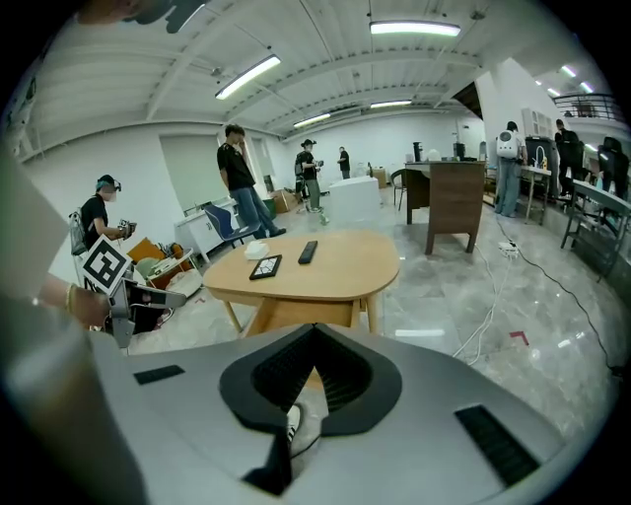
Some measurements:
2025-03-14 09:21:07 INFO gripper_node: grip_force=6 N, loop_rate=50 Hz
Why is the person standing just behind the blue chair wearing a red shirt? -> The shirt is black, not red.
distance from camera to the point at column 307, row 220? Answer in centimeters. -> approx. 293 cm
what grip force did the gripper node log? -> The logged grip force was 6 N.
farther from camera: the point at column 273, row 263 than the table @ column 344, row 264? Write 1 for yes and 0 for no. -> 1
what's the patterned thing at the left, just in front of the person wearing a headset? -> A black and white fiducial marker
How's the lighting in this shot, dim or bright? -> It's bright, with ceiling strip lights on across the room.
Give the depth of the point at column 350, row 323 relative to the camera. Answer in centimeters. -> approx. 43 cm
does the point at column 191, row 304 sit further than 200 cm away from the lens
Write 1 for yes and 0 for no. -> 0
